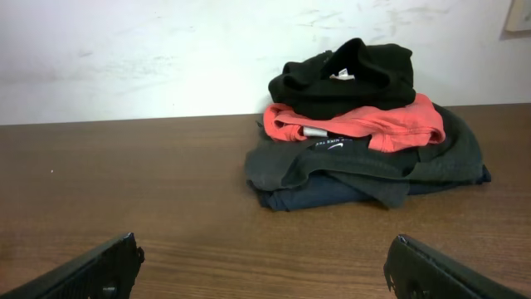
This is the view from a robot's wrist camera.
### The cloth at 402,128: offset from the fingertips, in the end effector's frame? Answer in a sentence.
The gripper should go 161 millimetres to the right, 37 millimetres down and 222 millimetres forward.

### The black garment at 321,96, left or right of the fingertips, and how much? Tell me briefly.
72 millimetres to the right, more or less.

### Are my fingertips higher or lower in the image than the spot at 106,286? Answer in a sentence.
In the image, the fingertips appear higher than the spot at 106,286.

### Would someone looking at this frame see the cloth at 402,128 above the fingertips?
Yes.

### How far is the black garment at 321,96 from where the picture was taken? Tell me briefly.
Maybe 340 millimetres.

